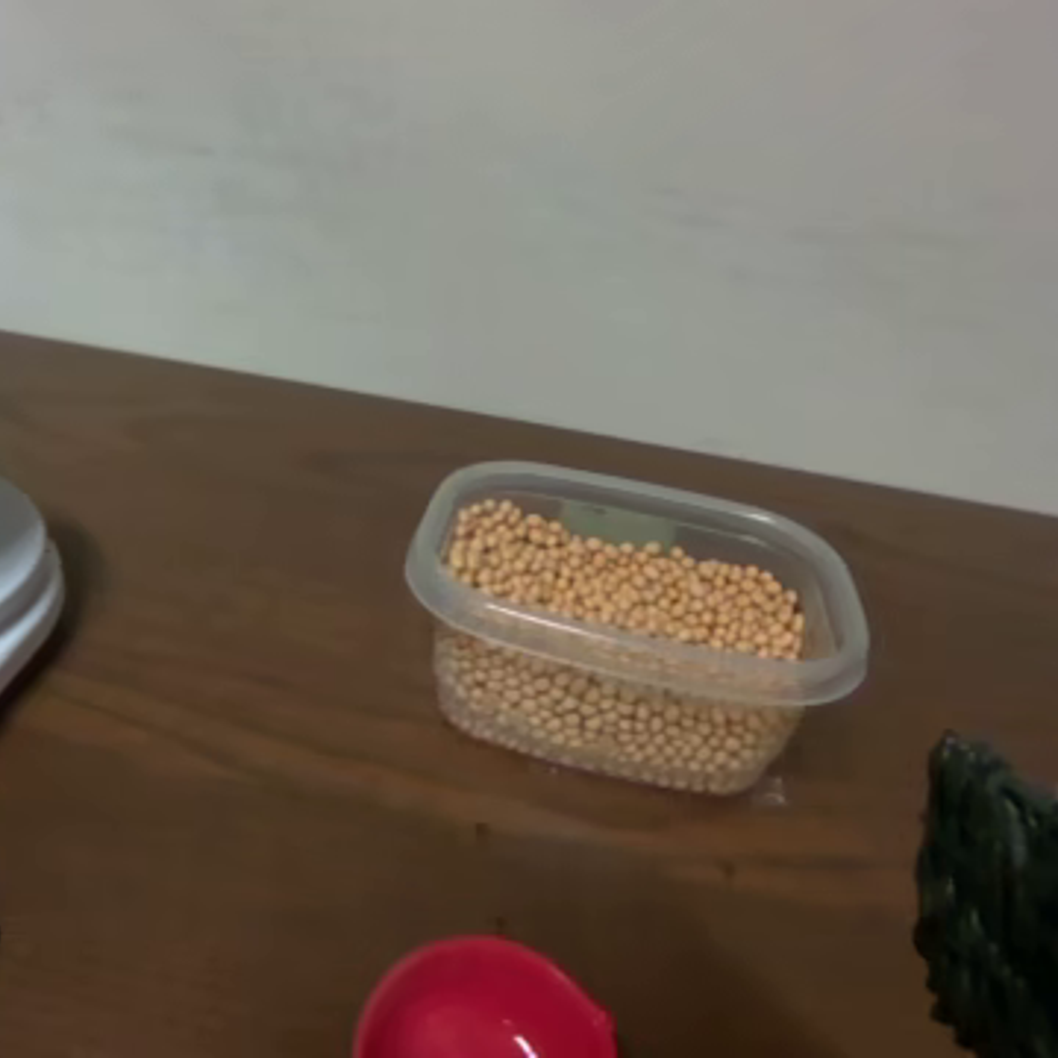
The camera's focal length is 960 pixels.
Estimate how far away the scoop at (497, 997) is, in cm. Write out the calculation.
Actual size: about 5.3 cm
Endpoints: (371, 997), (589, 997)
Apparent size = 589 - 371 = 218 px
Distance = focal length * actual size / apparent size = 960 * 5.3 / 218 = 23.3 cm
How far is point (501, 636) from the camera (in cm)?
31.0
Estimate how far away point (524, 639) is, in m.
0.309
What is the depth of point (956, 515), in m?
0.580
